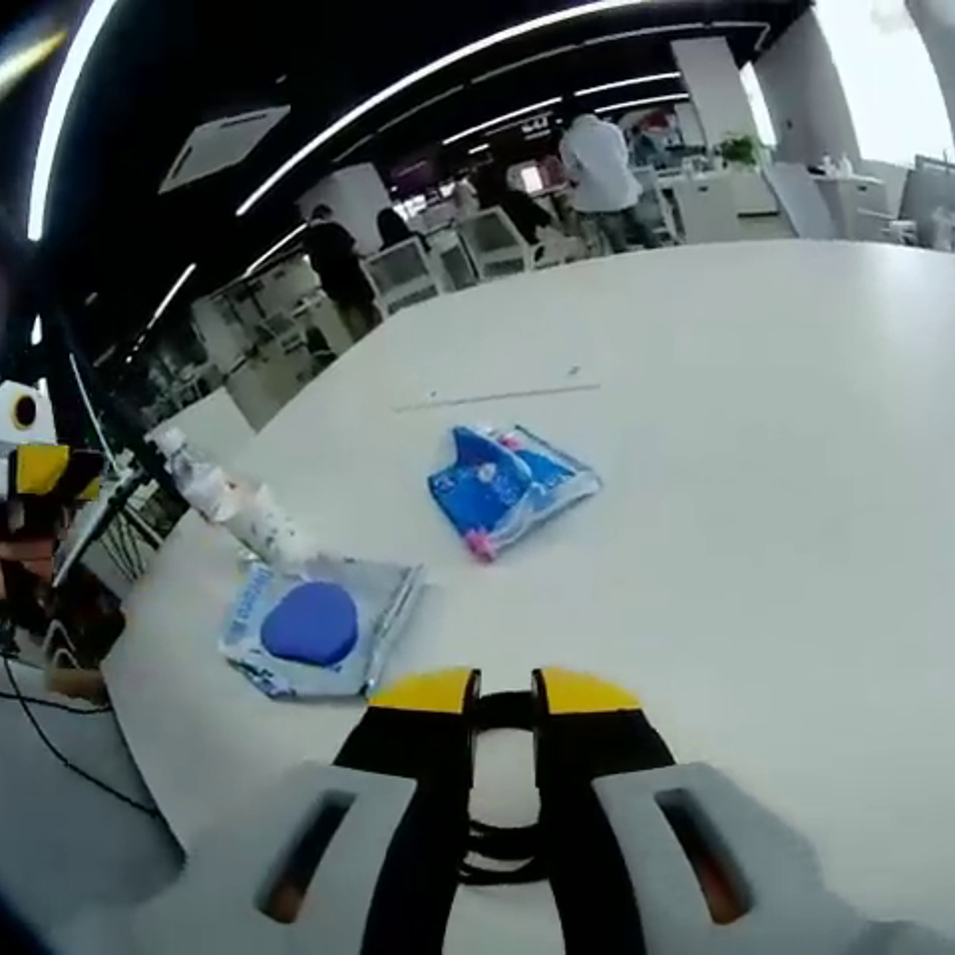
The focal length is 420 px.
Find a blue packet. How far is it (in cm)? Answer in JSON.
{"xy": [510, 482], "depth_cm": 32.6}
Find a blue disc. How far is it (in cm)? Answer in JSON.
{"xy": [311, 627], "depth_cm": 29.6}
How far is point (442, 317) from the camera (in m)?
0.894
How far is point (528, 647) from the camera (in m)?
0.236
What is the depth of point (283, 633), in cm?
30.2
